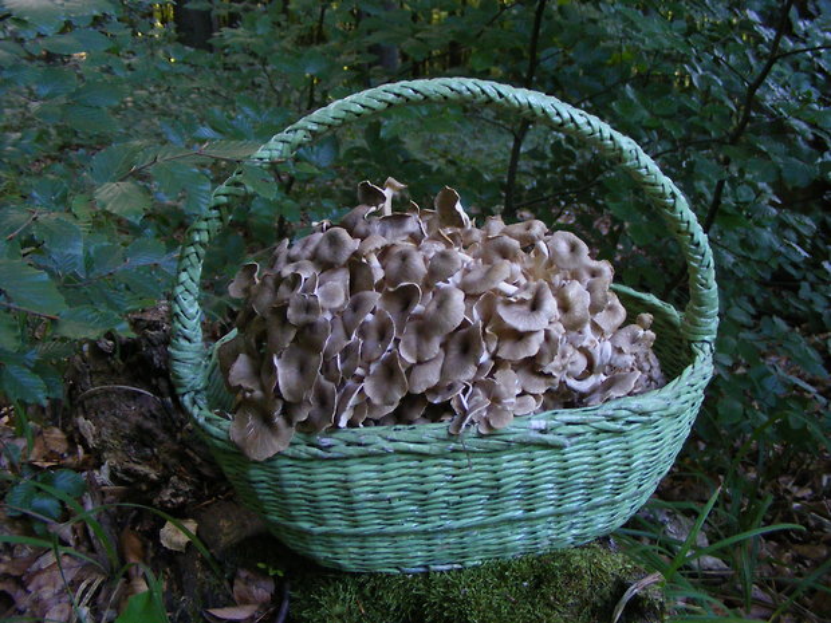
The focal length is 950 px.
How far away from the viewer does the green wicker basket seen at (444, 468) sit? 30.1 in
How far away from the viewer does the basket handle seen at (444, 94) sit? 32.6 in
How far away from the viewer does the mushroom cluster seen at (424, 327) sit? 30.6 in
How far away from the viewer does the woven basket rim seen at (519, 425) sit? 30.1 in
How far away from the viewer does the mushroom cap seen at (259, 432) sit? 29.5 in
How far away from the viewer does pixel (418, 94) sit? 32.6 in
